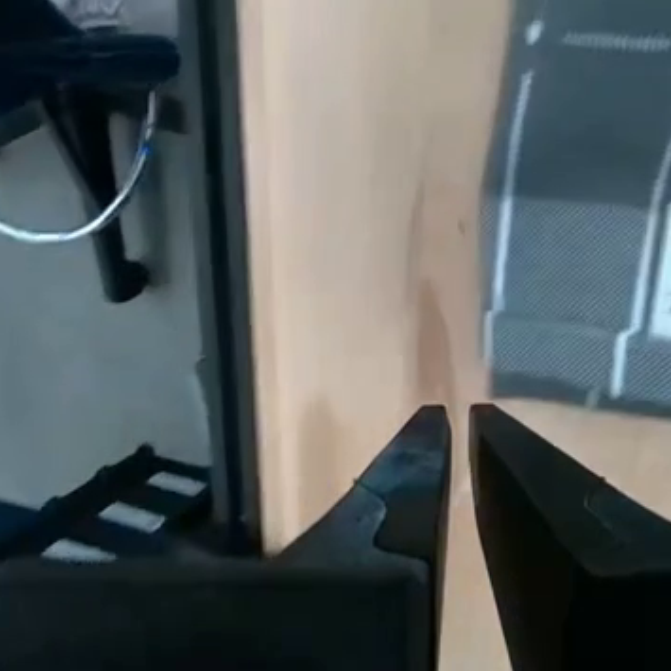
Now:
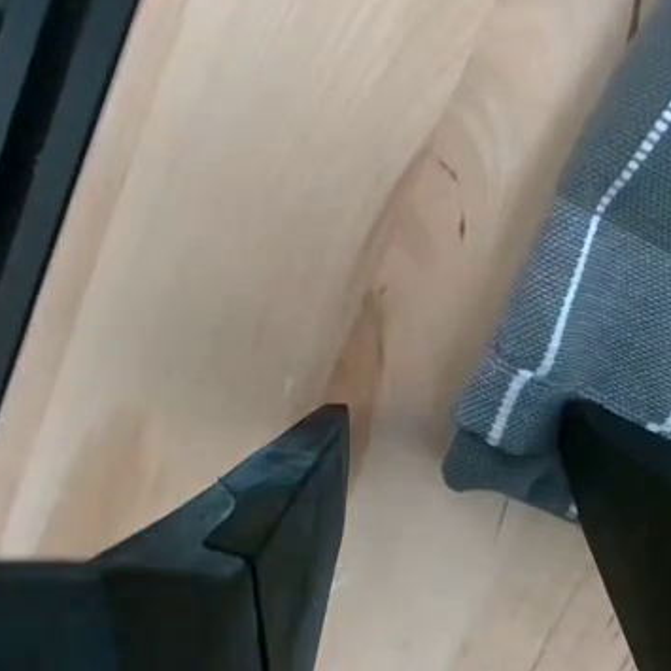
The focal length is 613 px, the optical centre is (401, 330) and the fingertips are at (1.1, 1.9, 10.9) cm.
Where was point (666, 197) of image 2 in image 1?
[552, 167]
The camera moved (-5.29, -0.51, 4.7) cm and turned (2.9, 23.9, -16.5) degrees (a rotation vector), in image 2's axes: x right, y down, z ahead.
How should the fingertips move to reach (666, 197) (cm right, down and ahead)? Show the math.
Same point in image 1: (552, 167)
Lens distortion: small
Corrected for the turn = (552, 167) rotated by (-2.9, -23.9, 16.5) degrees = (330, 215)
Shift in x = 330 - 666 = -336 px
Pixels from centre = 330 - 401 = -71 px
Depth = (focal length · move right - pixels from centre · move ahead) / shift = (613 · (-5.29) - (-71) · 4.7) / (-336) = (-3242.77 - (-333.7)) / (-336) = -2909.07 / (-336) = 8.7 cm
Right of the camera = (x - centre x) · depth / focal length = (666 - 401) · 8.7 / 613 = 3.8 cm
Down from the camera = (y - centre y) · depth / focal length = (197 - 330) · 8.7 / 613 = -1.9 cm
Offset = (right, down, depth) - fingertips = (3.8, -1.9, 8.7) - (1.1, 1.9, 10.9) = (2.7, -3.8, -2.2) cm
Between the fingers? no
